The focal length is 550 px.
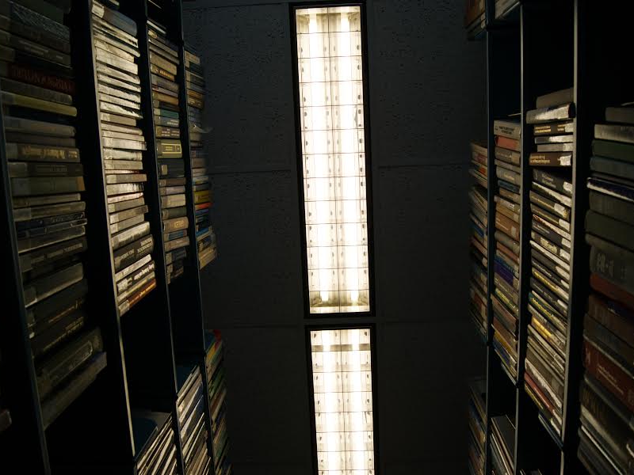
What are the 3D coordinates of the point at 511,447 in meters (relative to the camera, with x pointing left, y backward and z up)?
(-0.76, -2.13, -0.83)

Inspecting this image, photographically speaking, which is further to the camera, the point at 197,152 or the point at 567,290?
the point at 197,152

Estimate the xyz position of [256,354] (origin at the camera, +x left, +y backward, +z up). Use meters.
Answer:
(0.35, -3.13, -0.67)

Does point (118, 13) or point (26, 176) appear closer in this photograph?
point (26, 176)

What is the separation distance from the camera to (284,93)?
113 inches

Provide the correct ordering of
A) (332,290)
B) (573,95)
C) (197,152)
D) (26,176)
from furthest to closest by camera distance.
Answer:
(332,290), (197,152), (573,95), (26,176)

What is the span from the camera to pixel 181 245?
2131mm

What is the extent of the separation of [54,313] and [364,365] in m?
2.21

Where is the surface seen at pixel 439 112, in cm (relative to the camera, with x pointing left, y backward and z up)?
(-64, -284, 66)

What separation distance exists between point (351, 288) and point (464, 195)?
806mm

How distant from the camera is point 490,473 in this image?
2.51 m

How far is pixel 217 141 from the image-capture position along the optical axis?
2918 millimetres

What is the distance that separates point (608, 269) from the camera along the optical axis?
49.8 inches

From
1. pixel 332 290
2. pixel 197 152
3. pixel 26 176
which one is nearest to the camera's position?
pixel 26 176

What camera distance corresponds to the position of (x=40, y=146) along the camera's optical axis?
1.16m

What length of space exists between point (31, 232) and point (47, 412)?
38 centimetres

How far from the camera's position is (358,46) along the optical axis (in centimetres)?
287

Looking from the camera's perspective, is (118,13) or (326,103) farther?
(326,103)

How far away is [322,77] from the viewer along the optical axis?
2.91 meters

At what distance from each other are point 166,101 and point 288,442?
6.94 ft

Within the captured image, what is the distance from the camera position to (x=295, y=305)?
10.1 feet

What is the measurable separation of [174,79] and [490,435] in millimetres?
2042

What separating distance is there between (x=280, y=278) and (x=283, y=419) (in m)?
0.85
